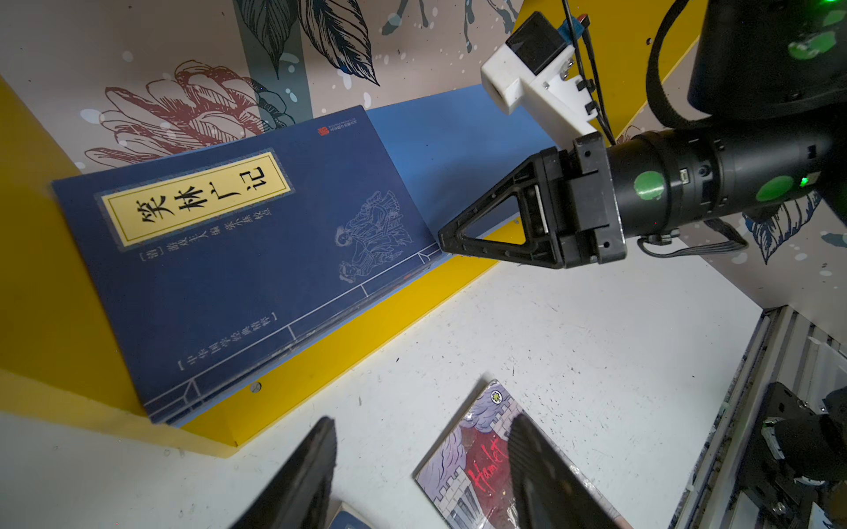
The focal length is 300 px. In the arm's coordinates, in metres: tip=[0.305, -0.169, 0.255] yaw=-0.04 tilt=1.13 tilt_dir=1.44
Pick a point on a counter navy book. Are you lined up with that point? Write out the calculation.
Counter navy book: pixel (242, 243)
Spot straight below the gripper: (367, 478)
Error right in the picture ≈ -0.097 m
Error up in the picture ≈ 0.100 m
Picture right, in the arm's axes = (cos(yaw), sin(yaw)) = (cos(-0.04), sin(-0.04)) = (0.999, -0.040)
Picture up, in the arm's axes = (-sin(yaw), cos(yaw)) = (0.040, 0.999)
Move = error right · picture right + error up · picture up = -0.097 · (0.999, -0.040) + 0.100 · (0.040, 0.999) = (-0.093, 0.104) m
Target = tip + move = (0.305, -0.169) + (-0.093, 0.104) = (0.212, -0.065) m
Distance to move = √((-0.093)² + 0.104²) = 0.140 m
Lined up (within 0.02 m)? 0.140 ≥ 0.02, so no
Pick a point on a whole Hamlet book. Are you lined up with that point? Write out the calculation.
Whole Hamlet book: pixel (463, 476)
Spot straight below the gripper: (367, 478)
Error right in the picture ≈ 0.094 m
Error up in the picture ≈ 0.001 m
Picture right, in the arm's axes = (cos(yaw), sin(yaw)) = (cos(-0.04), sin(-0.04)) = (0.999, -0.040)
Picture up, in the arm's axes = (-sin(yaw), cos(yaw)) = (0.040, 0.999)
Move = error right · picture right + error up · picture up = 0.094 · (0.999, -0.040) + 0.001 · (0.040, 0.999) = (0.094, -0.003) m
Target = tip + move = (0.305, -0.169) + (0.094, -0.003) = (0.399, -0.172) m
Distance to move = √(0.094² + (-0.003)²) = 0.094 m
Lined up (within 0.02 m)? 0.094 ≥ 0.02, so no
